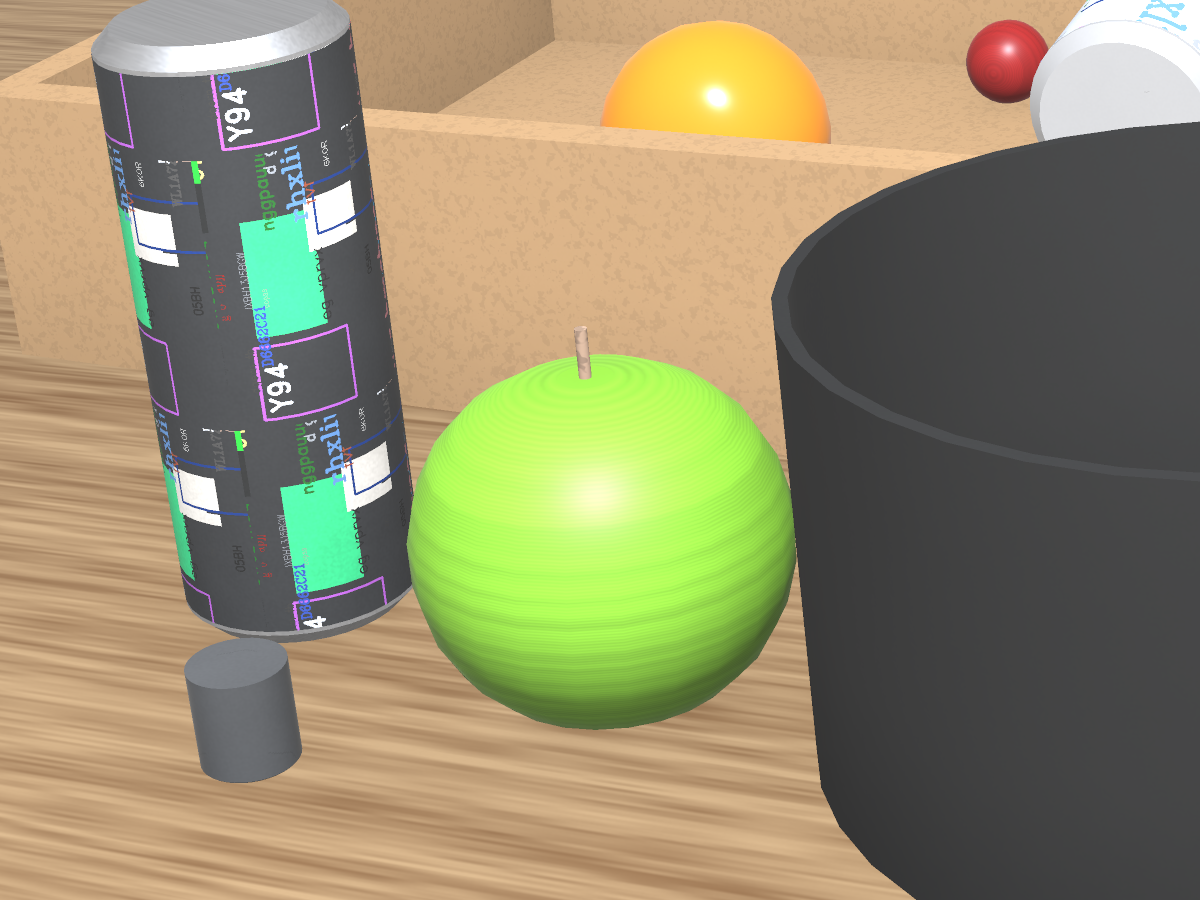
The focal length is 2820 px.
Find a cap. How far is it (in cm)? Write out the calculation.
Location: (243, 710)
Opposite edges: (231, 639), (255, 781)
Size in the image = sqrt((255 - 231)**2 + (781 - 639)**2) = 144 px
True size ~ 2.9 cm
Distance = focal length * true size / size in the image = 2820 * 2.9 / 144 = 56.8 cm
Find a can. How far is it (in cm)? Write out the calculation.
Location: (261, 309)
Opposite edges: (139, 332), (387, 299)
Size in the image = sqrt((387 - 139)**2 + (332 - 299)**2) = 250 px
True size ~ 5.2 cm
Distance = focal length * true size / size in the image = 2820 * 5.2 / 250 = 58.7 cm
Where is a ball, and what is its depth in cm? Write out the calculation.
Location: (1005, 60)
Opposite edges: (988, 98), (1020, 21)
Size in the image = sqrt((1020 - 988)**2 + (98 - 21)**2) = 83 px
True size ~ 2.5 cm
Distance = focal length * true size / size in the image = 2820 * 2.5 / 83 = 84.9 cm
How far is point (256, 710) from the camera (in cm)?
55.1
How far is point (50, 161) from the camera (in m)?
0.744
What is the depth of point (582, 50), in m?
0.983
